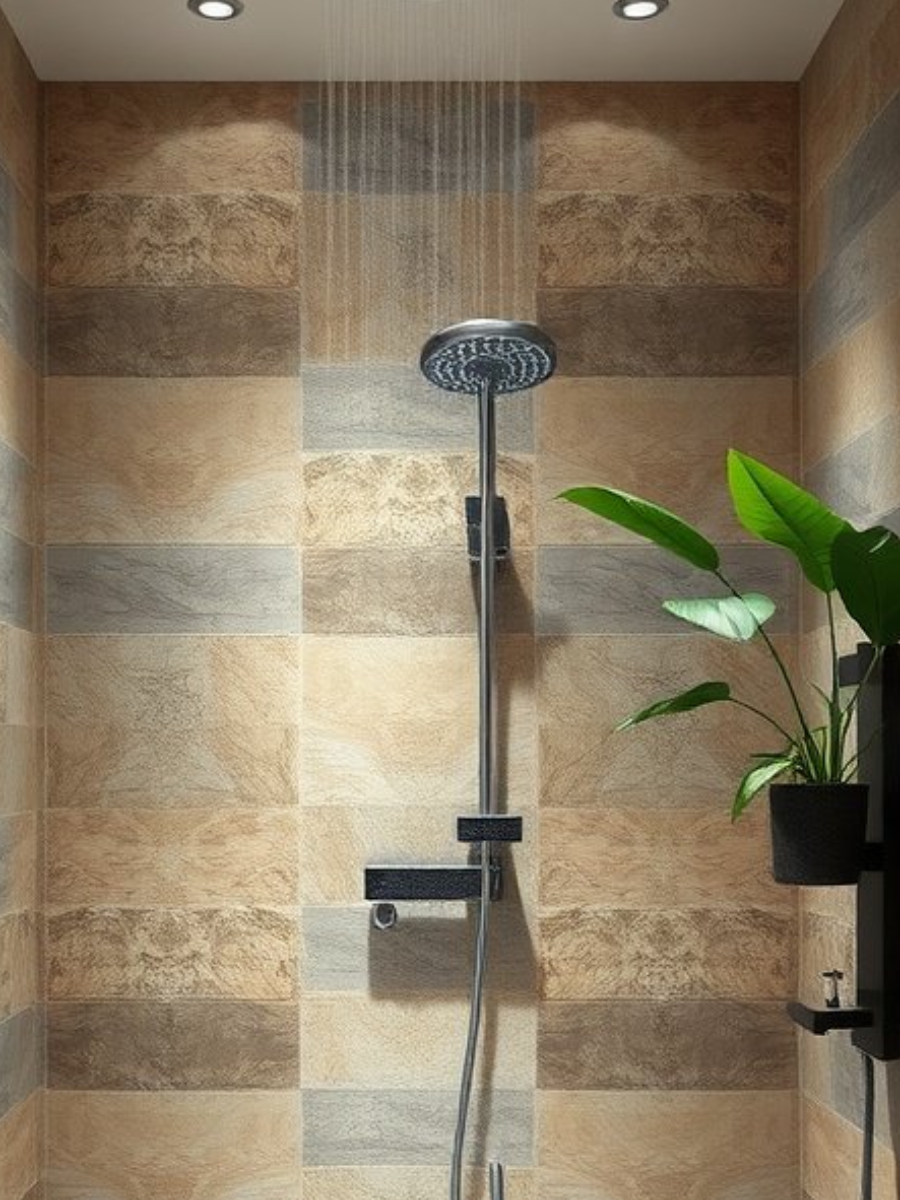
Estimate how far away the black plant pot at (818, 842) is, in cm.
223.6
